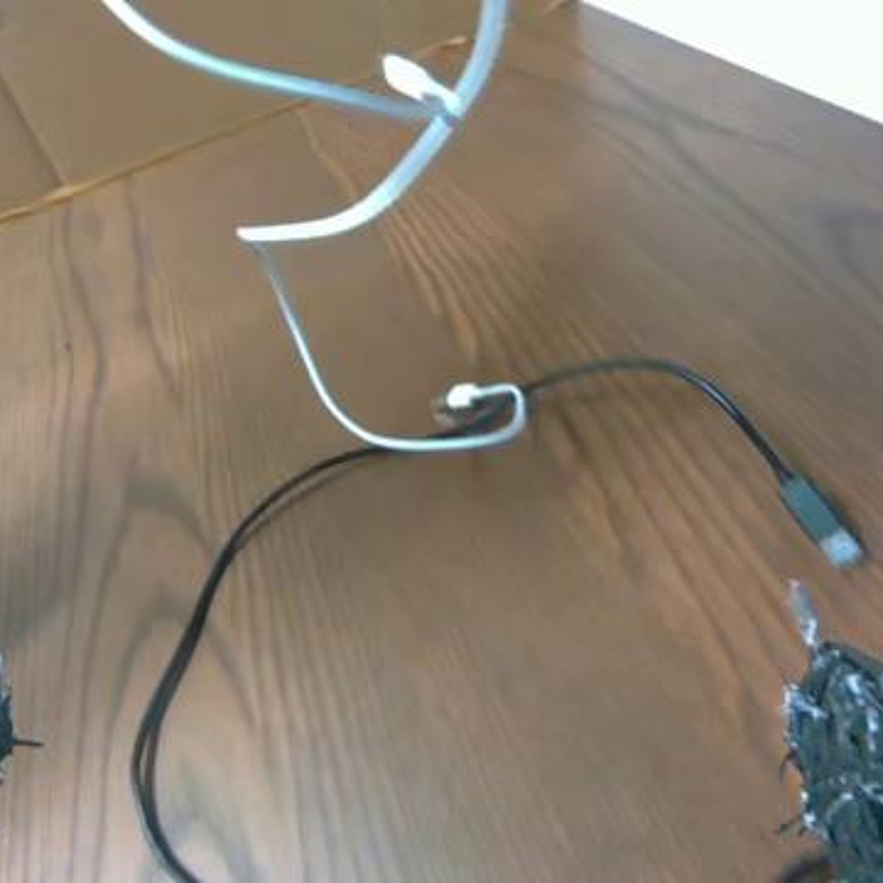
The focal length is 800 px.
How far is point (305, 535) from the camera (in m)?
0.427
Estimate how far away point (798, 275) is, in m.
0.471
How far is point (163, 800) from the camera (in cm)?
34.1
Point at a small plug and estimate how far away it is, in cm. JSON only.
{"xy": [815, 513], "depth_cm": 34.7}
